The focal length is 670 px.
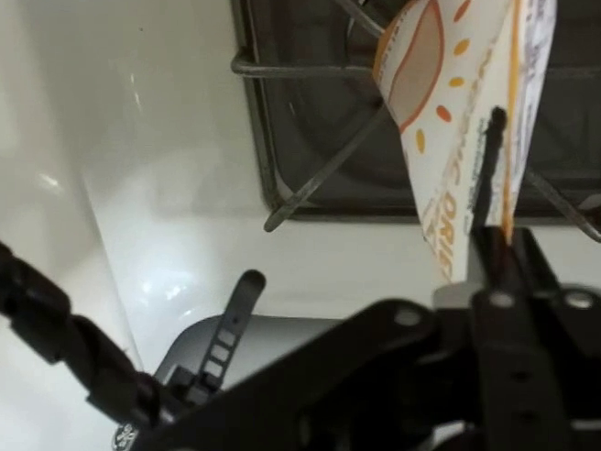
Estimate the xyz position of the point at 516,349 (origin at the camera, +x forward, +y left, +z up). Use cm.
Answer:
(10.1, -3.3, -1.9)

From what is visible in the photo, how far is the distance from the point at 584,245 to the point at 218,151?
23.1cm

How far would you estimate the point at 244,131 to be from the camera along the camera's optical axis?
41.5 centimetres

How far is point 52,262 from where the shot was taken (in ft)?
0.968

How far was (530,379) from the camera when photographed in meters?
0.094

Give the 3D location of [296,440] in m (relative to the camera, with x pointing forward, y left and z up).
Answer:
(0.094, 0.000, -0.029)

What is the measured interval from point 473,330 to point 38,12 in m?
0.321

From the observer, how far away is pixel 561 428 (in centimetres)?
8.3

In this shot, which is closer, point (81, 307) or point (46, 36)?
point (81, 307)

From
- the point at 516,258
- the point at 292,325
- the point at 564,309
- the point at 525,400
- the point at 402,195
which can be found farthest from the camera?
the point at 292,325

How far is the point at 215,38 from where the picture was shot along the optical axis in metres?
0.388

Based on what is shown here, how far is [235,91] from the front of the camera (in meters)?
0.402

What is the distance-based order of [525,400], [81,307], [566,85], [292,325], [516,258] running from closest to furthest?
[525,400], [516,258], [81,307], [566,85], [292,325]

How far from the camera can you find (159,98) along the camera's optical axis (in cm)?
41.2

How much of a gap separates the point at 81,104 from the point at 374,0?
0.567 ft

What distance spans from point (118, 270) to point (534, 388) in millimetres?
370

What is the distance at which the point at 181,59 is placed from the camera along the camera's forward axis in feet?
1.308

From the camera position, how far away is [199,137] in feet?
1.387

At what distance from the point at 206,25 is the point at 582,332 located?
1.048 feet

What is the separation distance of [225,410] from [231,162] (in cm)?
33.8

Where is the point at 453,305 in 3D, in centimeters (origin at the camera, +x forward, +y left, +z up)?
(13.5, -3.1, -1.6)

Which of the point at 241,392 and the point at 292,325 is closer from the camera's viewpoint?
the point at 241,392

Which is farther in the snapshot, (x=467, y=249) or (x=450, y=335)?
(x=467, y=249)
